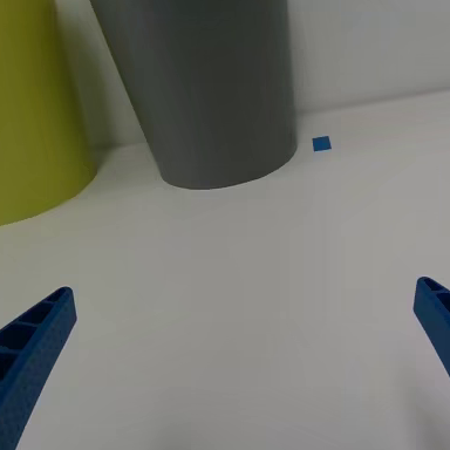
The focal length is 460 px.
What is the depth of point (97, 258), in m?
0.382
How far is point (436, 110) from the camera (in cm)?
53.6
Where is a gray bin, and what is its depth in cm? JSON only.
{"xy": [200, 42], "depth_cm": 39.1}
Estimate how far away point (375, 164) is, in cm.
44.2
